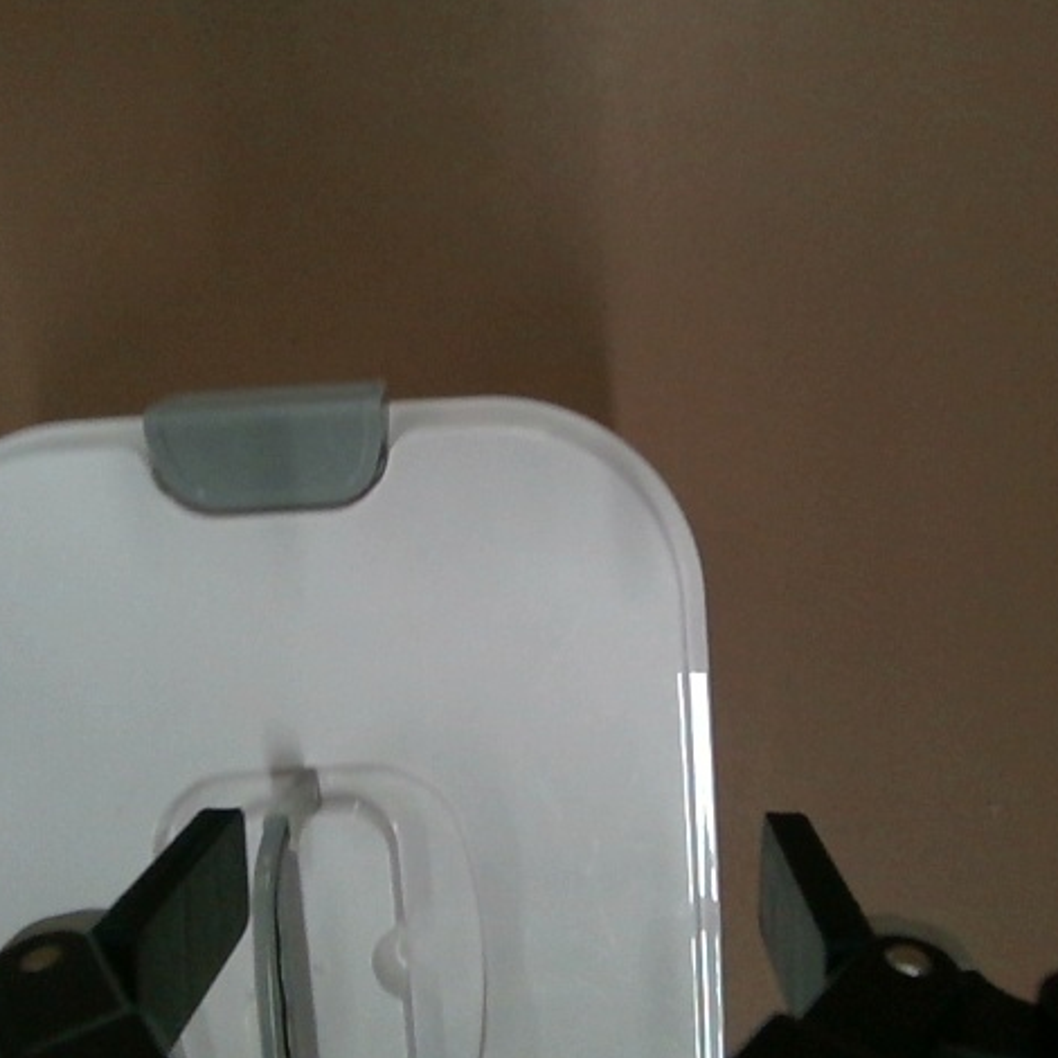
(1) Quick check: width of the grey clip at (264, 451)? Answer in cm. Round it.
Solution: 3 centimeters
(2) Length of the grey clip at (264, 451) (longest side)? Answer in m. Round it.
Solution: 0.06 meters
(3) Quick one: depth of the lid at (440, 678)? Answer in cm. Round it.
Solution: 24 centimeters
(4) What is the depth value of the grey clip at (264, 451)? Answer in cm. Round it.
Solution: 23 centimeters
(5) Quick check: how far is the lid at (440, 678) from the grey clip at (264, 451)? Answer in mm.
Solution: 78 millimeters
